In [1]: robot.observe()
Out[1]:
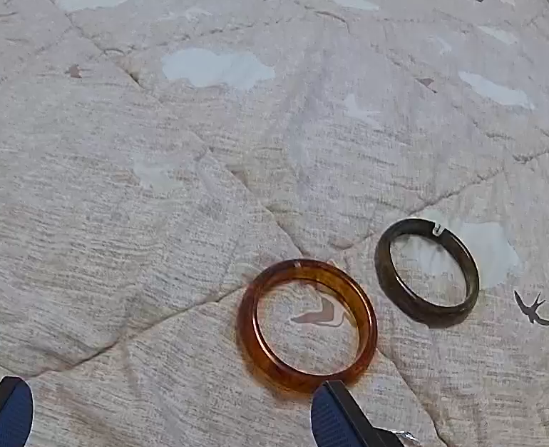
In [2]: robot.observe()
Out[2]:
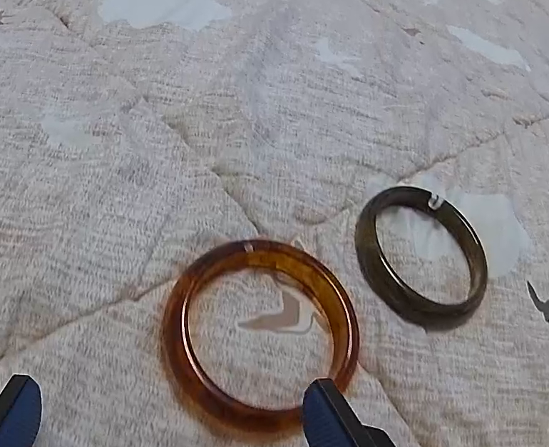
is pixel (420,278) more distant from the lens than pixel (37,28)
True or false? False.
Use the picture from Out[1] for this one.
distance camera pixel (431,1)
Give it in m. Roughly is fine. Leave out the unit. 0.74
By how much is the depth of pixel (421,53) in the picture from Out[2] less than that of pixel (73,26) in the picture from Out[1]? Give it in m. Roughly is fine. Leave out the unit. 0.08
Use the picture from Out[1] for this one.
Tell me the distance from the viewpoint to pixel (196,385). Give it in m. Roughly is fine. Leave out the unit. 0.20
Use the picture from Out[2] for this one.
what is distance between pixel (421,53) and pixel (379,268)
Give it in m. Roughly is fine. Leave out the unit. 0.26
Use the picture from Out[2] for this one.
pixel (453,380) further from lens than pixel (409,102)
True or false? False.
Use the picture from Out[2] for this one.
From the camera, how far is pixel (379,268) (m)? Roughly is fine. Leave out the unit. 0.19
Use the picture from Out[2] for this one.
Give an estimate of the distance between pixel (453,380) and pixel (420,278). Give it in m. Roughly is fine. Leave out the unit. 0.05
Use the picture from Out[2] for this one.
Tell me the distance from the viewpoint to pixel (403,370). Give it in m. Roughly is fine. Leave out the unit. 0.17
